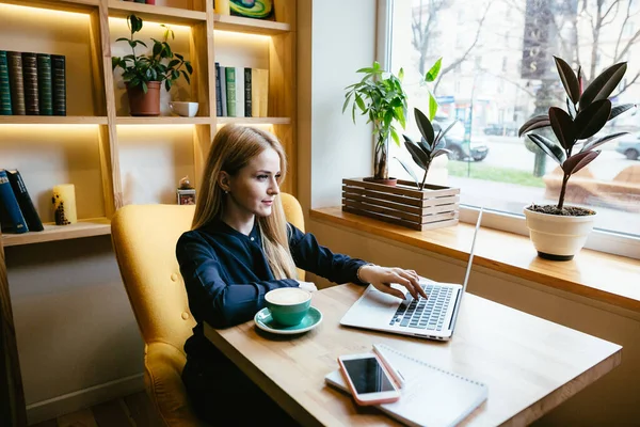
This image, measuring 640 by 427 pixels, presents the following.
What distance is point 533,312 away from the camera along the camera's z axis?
4.66 ft

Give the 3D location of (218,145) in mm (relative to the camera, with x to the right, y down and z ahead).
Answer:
(-275, -183, 1291)

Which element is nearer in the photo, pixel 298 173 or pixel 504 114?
pixel 504 114

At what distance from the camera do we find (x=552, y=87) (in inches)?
67.9

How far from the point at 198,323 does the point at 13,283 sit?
3.51ft

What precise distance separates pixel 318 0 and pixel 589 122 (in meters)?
1.30

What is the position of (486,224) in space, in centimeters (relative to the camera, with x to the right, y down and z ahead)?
(69, 5, 196)

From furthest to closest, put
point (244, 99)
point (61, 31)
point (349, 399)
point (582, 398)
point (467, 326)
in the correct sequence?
point (244, 99) → point (61, 31) → point (582, 398) → point (467, 326) → point (349, 399)

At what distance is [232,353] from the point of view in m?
0.94

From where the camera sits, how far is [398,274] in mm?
1166

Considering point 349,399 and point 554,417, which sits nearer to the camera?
point 349,399

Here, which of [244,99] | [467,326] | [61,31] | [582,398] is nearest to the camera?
[467,326]

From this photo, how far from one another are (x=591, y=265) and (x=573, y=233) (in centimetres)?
12

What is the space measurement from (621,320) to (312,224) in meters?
1.38

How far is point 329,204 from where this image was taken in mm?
2363

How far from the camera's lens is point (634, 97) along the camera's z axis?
1511 mm

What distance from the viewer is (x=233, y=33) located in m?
2.22

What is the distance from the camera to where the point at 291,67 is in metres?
2.27

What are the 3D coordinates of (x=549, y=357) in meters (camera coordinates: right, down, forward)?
(0.43, 0.27, 0.89)

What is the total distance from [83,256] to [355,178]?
3.99 feet

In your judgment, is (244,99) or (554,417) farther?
(244,99)

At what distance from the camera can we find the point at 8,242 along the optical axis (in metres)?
1.64

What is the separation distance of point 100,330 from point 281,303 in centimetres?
144
